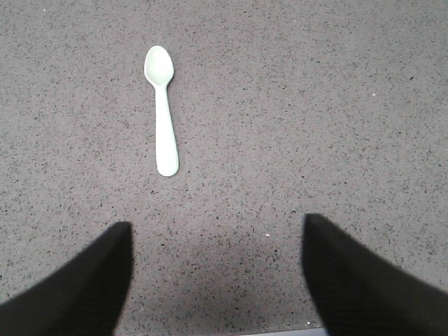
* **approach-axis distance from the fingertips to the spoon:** 9.9 inches.
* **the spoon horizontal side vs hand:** Left.
